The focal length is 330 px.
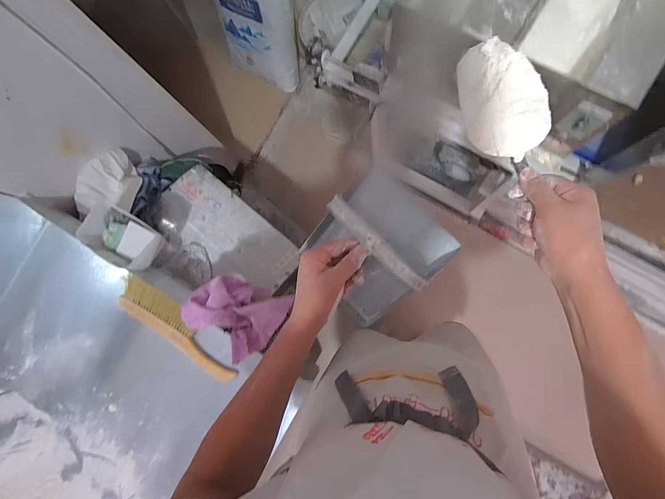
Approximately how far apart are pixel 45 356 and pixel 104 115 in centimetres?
65.7

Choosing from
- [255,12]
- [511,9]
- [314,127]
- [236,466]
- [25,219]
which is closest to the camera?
[236,466]

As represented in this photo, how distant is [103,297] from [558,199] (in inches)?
42.09

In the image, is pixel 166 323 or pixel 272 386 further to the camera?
pixel 166 323

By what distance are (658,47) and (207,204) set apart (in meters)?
1.051

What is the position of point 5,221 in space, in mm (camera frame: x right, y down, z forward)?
(-799, -69, 795)

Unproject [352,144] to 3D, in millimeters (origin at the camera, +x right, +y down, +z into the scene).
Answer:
(101, -531, 1644)

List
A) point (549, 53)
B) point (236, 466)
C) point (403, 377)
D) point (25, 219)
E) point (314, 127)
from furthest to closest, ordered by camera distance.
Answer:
point (314, 127) > point (25, 219) > point (549, 53) > point (403, 377) > point (236, 466)

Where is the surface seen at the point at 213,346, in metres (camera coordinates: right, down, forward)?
(-0.277, 0.224, 0.757)

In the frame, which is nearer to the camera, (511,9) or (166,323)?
(511,9)

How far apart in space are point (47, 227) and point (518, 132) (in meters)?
1.055

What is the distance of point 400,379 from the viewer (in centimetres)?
53.2

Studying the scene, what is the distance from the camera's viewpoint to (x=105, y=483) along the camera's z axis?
763mm

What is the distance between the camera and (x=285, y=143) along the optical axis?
171.0 centimetres

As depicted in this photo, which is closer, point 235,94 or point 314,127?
point 314,127

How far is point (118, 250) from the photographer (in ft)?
2.420

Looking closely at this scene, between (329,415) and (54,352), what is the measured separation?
781 millimetres

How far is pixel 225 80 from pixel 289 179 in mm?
843

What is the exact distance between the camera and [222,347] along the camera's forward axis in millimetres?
756

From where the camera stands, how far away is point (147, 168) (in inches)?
39.49

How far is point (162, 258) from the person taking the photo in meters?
0.895

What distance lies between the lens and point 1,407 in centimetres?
78.2

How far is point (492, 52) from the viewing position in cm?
40.3
